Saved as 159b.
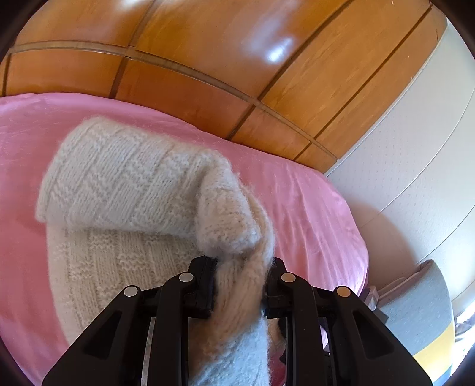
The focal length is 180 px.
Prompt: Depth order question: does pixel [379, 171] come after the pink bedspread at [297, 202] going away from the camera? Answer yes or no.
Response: yes

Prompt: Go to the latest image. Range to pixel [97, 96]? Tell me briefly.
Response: 282 millimetres from the camera.

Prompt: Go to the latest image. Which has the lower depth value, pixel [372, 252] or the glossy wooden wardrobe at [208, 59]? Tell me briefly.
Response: The glossy wooden wardrobe at [208, 59], it seems.

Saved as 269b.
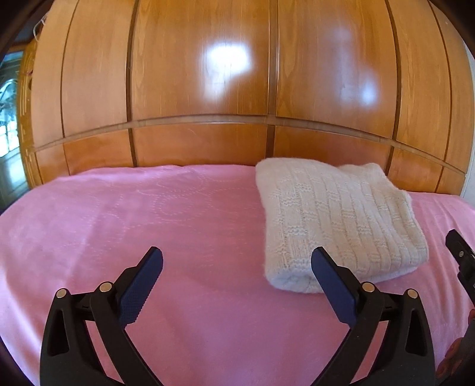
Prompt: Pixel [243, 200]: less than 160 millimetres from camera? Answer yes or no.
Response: no

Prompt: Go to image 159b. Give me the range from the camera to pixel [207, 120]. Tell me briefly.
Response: 487 millimetres, roughly.

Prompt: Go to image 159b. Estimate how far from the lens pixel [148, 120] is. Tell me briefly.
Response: Maybe 337 millimetres.

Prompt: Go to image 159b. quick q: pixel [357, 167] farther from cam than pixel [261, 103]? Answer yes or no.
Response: yes

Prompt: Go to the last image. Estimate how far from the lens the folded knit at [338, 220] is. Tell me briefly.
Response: It's roughly 201 millimetres from the lens.

